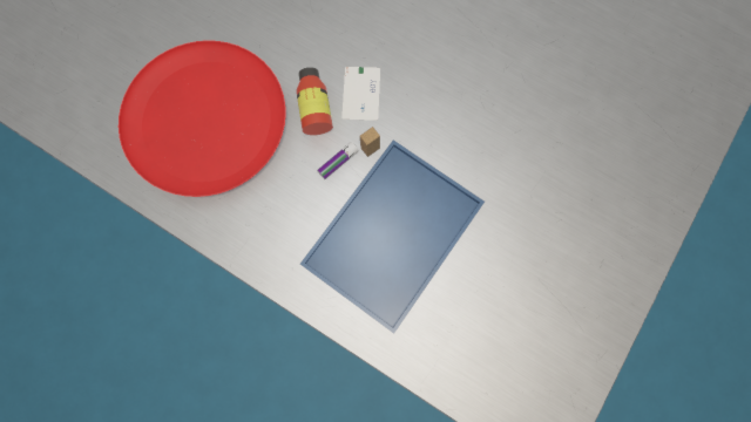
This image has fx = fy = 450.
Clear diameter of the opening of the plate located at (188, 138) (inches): 9.4
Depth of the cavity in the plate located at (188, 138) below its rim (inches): 0.6
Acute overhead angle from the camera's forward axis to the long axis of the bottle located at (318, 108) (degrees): 9
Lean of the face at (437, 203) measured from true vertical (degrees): 90
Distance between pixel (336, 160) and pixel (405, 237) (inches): 5.8
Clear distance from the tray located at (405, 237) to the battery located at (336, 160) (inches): 1.2
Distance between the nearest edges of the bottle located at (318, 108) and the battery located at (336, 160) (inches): 1.2
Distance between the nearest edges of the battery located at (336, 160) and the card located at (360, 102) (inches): 1.6
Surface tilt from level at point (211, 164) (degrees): 0
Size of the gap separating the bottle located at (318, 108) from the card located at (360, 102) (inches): 0.8
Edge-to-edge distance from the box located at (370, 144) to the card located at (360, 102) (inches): 1.2
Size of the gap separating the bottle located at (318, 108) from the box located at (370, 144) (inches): 1.9
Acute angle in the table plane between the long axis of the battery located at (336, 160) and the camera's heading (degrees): 49
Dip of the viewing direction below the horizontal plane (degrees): 78
